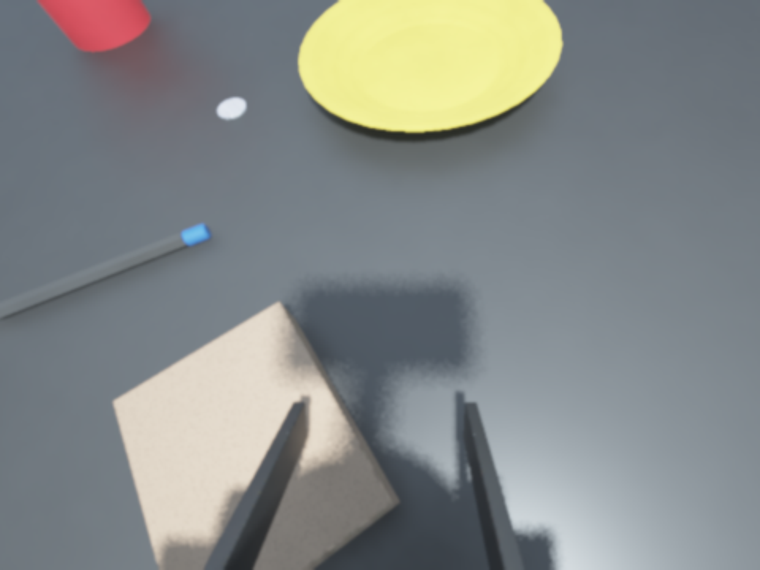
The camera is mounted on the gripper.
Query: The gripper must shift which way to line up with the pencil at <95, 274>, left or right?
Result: left
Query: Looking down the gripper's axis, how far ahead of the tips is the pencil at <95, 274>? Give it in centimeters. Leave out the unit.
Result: 9.4
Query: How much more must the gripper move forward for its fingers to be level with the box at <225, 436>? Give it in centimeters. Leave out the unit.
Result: 0.8
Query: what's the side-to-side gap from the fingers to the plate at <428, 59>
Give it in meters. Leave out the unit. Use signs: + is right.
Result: 0.024
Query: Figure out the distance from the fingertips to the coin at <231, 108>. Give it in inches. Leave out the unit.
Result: 11.0
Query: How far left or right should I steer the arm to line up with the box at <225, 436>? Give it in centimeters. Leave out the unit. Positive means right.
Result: -7.0
